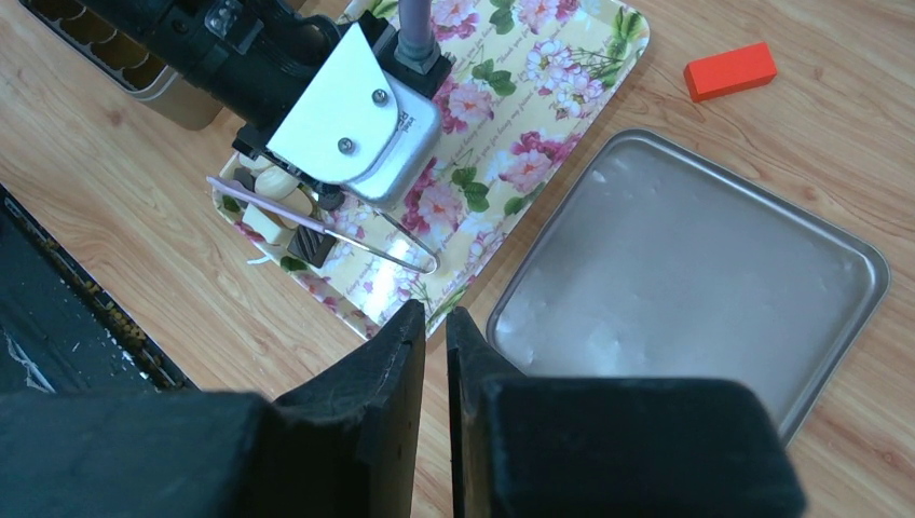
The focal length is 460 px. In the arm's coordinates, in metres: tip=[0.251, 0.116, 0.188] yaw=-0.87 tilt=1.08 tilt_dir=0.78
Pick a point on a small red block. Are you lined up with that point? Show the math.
Small red block: at (722, 75)
Going straight down, the gripper lands at: (487, 332)
Offset right in the picture: about 0.163 m
Offset up in the picture: about 0.165 m
Picture right, in the arm's axes = (cos(yaw), sin(yaw)) = (cos(-0.87), sin(-0.87)) = (0.645, -0.764)
Picture up, in the arm's axes = (-sin(yaw), cos(yaw)) = (0.764, 0.645)
Move = offset right * picture right + offset up * picture up = 0.163 * (0.645, -0.764) + 0.165 * (0.764, 0.645) = (0.231, -0.018) m
Goal = tip + move = (0.251, 0.116) + (0.231, -0.018) = (0.482, 0.098) m
Length of the move = sqrt(0.231^2 + (-0.018)^2) = 0.232 m
Lined up (within 0.02 m)? 0.232 >= 0.02, so no
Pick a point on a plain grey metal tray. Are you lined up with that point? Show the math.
Plain grey metal tray: at (687, 277)
Going straight down, the gripper lands at: (487, 332)
Offset right in the picture: about 0.131 m
Offset up in the picture: about 0.033 m
Picture right, in the arm's axes = (cos(yaw), sin(yaw)) = (cos(-0.87), sin(-0.87)) = (0.645, -0.764)
Picture up, in the arm's axes = (-sin(yaw), cos(yaw)) = (0.764, 0.645)
Move = offset right * picture right + offset up * picture up = 0.131 * (0.645, -0.764) + 0.033 * (0.764, 0.645) = (0.110, -0.079) m
Goal = tip + move = (0.251, 0.116) + (0.110, -0.079) = (0.361, 0.037) m
Length of the move = sqrt(0.110^2 + (-0.079)^2) = 0.135 m
Lined up (within 0.02 m)? 0.135 >= 0.02, so no
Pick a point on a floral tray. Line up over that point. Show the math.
Floral tray: at (544, 53)
Going straight down, the gripper lands at: (487, 332)
Offset right in the picture: about 0.047 m
Offset up in the picture: about 0.202 m
Picture right, in the arm's axes = (cos(yaw), sin(yaw)) = (cos(-0.87), sin(-0.87)) = (0.645, -0.764)
Picture up, in the arm's axes = (-sin(yaw), cos(yaw)) = (0.764, 0.645)
Move = offset right * picture right + offset up * picture up = 0.047 * (0.645, -0.764) + 0.202 * (0.764, 0.645) = (0.185, 0.094) m
Goal = tip + move = (0.251, 0.116) + (0.185, 0.094) = (0.436, 0.210) m
Length of the move = sqrt(0.185^2 + 0.094^2) = 0.208 m
Lined up to begin with (within 0.02 m)? 0.208 >= 0.02, so no
